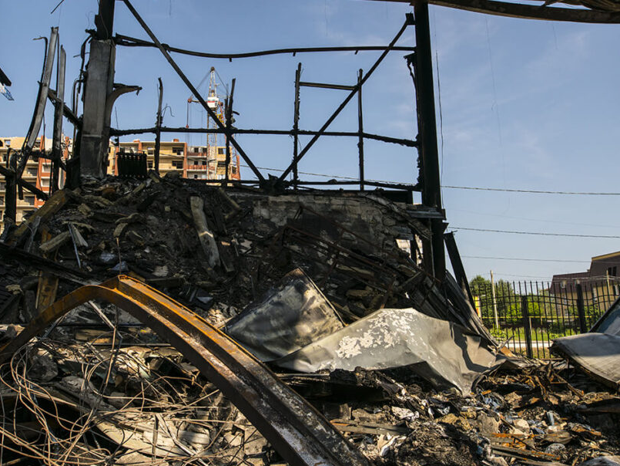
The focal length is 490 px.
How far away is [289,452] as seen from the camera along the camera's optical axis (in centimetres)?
192

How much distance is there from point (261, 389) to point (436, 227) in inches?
306

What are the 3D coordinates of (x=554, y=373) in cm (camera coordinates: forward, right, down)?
(662, 334, 191)

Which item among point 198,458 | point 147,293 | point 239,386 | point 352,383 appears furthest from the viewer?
point 352,383

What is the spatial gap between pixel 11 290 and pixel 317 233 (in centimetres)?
453

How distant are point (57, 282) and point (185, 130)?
11.7 ft

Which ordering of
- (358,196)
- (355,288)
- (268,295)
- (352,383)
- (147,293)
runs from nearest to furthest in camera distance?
1. (147,293)
2. (352,383)
3. (268,295)
4. (355,288)
5. (358,196)

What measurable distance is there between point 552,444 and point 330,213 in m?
5.44

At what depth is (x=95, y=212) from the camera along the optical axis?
7847 millimetres

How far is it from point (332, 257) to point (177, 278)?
7.78 ft

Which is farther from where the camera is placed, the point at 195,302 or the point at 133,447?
the point at 195,302

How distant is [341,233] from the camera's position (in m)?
8.45

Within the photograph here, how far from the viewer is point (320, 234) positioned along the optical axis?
874 cm

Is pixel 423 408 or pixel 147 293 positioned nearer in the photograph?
pixel 147 293

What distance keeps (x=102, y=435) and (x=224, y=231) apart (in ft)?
14.4

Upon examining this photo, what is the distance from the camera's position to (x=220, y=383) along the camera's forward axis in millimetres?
2225

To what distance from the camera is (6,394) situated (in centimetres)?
398

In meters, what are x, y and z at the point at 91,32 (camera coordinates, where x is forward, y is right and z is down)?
(8.96, -3.90, -3.58)

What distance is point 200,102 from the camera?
9055mm

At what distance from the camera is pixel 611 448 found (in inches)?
175

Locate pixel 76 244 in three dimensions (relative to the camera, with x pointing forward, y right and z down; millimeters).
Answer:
(7116, -3227, 146)

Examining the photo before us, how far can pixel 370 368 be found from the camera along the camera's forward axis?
5.37 metres

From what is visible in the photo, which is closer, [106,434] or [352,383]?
[106,434]
